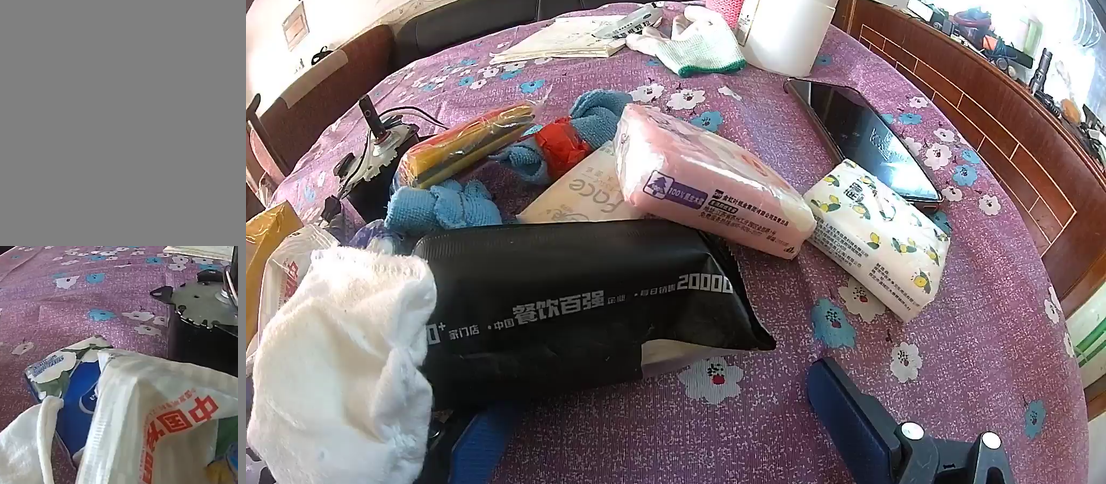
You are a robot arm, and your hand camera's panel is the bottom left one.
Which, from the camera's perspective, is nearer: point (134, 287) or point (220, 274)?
point (220, 274)

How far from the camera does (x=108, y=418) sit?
0.257 ft

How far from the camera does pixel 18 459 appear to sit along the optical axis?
10.3cm

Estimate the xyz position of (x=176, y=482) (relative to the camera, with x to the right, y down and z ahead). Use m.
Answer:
(0.018, 0.038, 0.082)

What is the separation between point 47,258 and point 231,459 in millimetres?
486

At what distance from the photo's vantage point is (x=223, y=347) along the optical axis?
128 mm

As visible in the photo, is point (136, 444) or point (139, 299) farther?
point (139, 299)

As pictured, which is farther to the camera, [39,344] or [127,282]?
[127,282]

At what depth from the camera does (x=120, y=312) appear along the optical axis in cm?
24.2

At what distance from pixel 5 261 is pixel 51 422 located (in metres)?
0.523

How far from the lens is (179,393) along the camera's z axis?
8.6cm

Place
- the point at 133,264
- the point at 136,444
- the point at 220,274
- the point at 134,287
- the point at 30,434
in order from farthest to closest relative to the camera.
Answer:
the point at 133,264 > the point at 134,287 > the point at 220,274 > the point at 30,434 > the point at 136,444

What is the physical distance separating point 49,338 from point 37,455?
140 millimetres

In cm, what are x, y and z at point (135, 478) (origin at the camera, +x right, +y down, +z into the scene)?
(0.4, 3.1, 7.2)

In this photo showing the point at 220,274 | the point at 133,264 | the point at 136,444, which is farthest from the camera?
the point at 133,264

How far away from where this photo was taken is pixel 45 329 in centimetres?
24.1

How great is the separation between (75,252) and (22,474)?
44.4cm

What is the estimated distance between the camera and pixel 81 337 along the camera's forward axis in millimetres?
219

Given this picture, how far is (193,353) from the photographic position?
0.460ft

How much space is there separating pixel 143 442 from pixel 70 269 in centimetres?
35.4

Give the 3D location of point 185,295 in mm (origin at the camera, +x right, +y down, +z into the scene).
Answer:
(35, -40, 147)

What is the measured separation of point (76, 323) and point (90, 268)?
0.167m

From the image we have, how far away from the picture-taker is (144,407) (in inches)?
3.23
